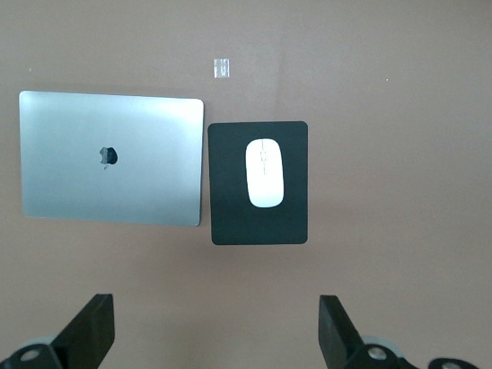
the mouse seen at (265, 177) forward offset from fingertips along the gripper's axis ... 42 centimeters
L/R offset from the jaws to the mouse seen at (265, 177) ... 5 centimeters right
